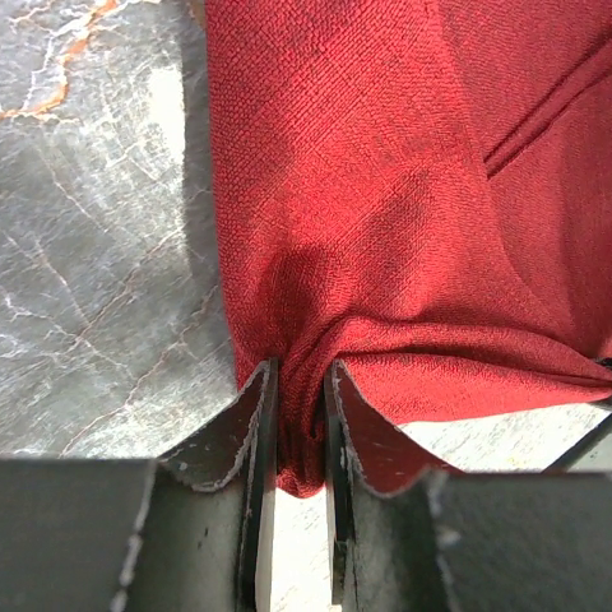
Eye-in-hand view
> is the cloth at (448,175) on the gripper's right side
Yes
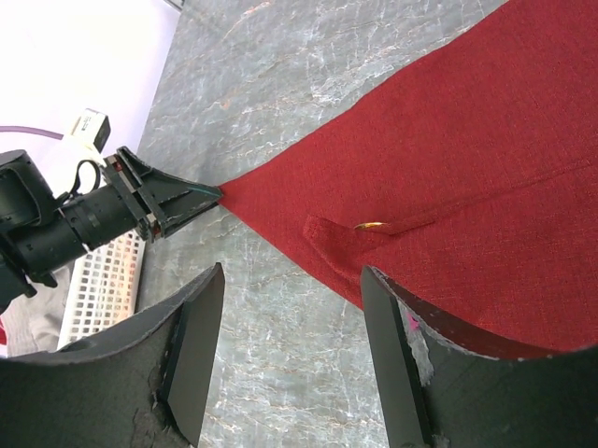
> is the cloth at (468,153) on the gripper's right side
Yes
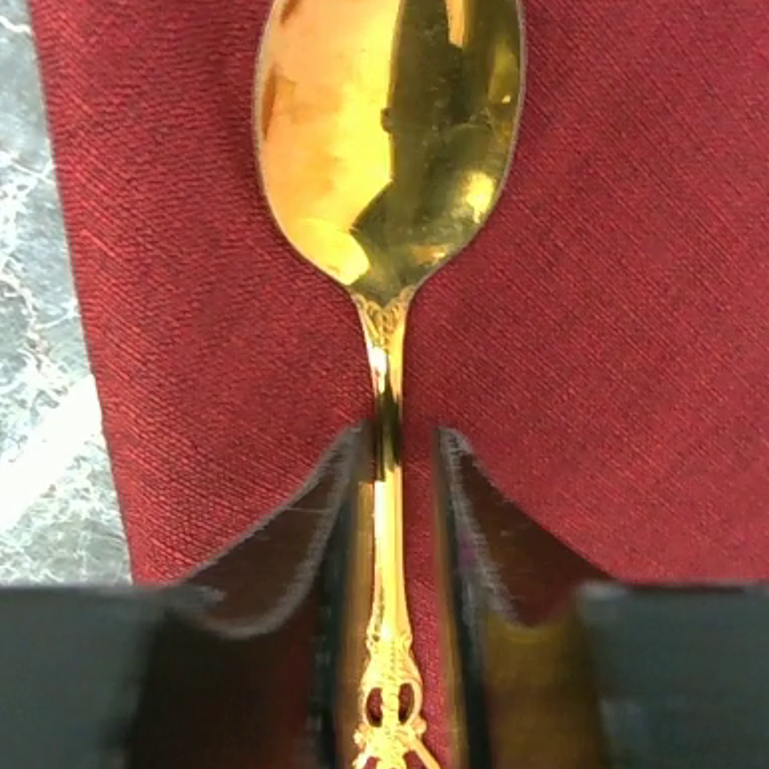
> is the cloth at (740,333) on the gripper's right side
Yes
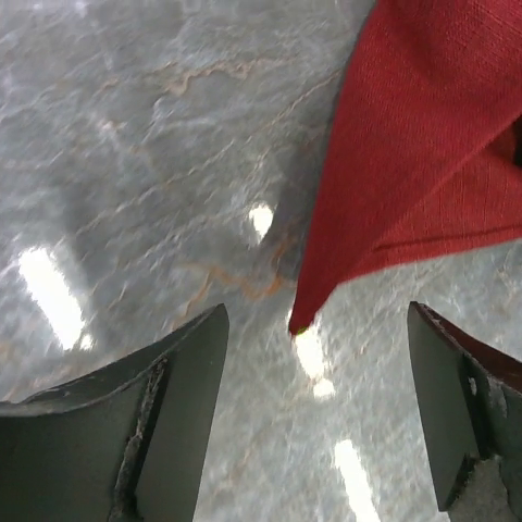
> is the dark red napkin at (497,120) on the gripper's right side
Yes
